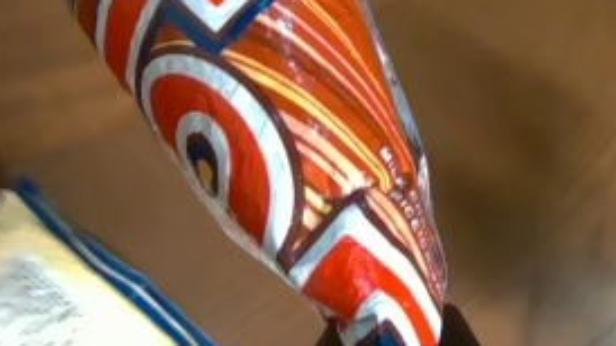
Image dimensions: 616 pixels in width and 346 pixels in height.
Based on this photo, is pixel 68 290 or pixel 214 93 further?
pixel 68 290

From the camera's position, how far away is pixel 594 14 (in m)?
0.53

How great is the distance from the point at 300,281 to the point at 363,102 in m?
0.02

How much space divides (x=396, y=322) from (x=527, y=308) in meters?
0.35

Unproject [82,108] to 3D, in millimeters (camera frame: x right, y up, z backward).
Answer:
(-92, 27, -311)

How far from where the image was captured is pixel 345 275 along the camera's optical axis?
81mm

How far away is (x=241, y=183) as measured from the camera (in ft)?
0.28

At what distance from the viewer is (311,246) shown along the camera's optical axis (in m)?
0.08

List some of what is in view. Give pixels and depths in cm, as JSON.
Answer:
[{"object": "red-and-orange snack packet", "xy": [239, 68], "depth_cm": 8.4}]

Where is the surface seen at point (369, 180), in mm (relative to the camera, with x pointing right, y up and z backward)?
(7, -1, -83)

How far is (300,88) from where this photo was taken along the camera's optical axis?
0.08m

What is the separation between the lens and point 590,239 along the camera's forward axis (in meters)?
0.45

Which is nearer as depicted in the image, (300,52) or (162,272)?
(300,52)

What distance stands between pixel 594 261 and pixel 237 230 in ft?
1.35

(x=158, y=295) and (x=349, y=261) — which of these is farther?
(x=158, y=295)

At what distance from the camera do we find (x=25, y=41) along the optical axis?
0.31 m

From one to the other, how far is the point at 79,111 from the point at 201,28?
0.24 meters

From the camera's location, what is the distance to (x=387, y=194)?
84mm
